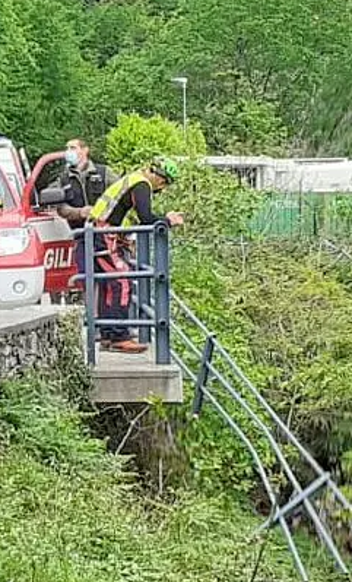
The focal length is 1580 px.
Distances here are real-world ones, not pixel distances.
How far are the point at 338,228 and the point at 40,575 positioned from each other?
1842 centimetres

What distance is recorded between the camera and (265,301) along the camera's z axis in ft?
64.6

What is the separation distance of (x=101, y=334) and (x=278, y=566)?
372cm

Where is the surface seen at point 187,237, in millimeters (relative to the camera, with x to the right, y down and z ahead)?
(156, -710, 21044)

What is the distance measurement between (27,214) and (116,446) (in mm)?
3169

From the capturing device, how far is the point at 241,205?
2171 cm

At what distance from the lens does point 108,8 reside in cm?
7596

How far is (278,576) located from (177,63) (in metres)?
50.0

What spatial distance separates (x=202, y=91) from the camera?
58913 millimetres

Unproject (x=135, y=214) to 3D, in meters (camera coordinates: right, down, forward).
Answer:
(-0.35, -0.65, 13.49)

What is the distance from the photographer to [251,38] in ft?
196

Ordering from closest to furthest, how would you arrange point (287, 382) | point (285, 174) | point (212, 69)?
point (287, 382) < point (285, 174) < point (212, 69)

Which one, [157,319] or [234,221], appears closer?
[157,319]

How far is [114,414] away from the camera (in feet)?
43.0

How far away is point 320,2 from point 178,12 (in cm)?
651

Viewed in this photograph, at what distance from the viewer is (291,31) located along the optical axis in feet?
198

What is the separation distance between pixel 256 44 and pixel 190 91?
3386mm

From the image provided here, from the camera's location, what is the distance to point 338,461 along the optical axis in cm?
1620

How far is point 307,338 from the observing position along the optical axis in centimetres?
1903

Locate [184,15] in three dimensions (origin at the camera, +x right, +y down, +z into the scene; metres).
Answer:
(0.35, -11.03, 63.41)

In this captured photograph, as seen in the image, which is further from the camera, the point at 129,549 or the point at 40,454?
the point at 40,454

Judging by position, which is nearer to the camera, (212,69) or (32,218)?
(32,218)

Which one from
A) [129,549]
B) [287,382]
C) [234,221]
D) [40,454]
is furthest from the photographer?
[234,221]
